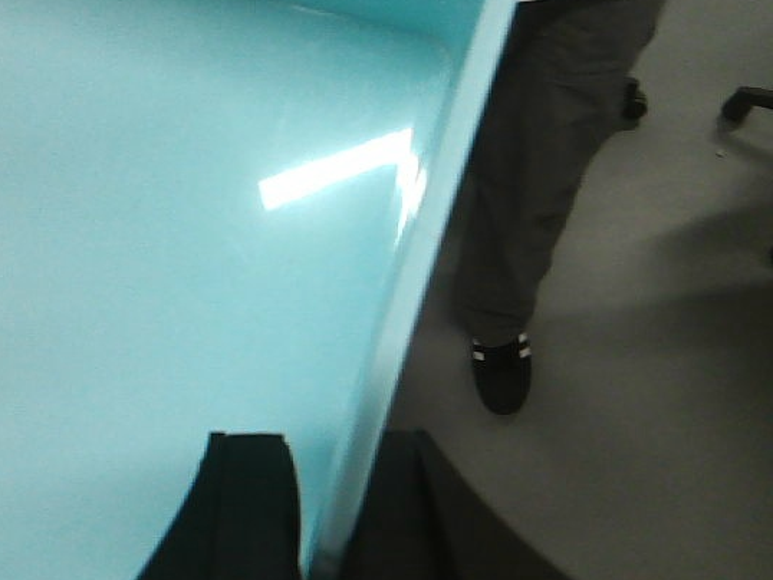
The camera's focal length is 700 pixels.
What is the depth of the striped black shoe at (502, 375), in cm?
123.3
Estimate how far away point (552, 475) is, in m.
1.213
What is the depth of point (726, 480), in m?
1.188
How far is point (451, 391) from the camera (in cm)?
129.1
